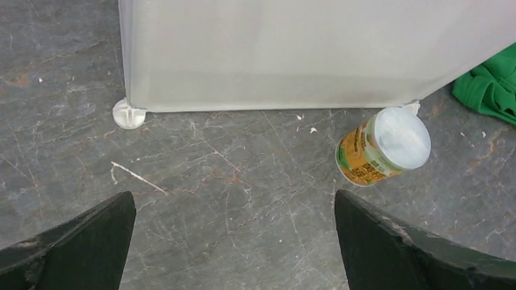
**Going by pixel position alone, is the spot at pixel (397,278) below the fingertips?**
yes

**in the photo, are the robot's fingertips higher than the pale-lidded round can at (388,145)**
no

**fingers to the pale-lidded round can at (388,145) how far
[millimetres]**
288

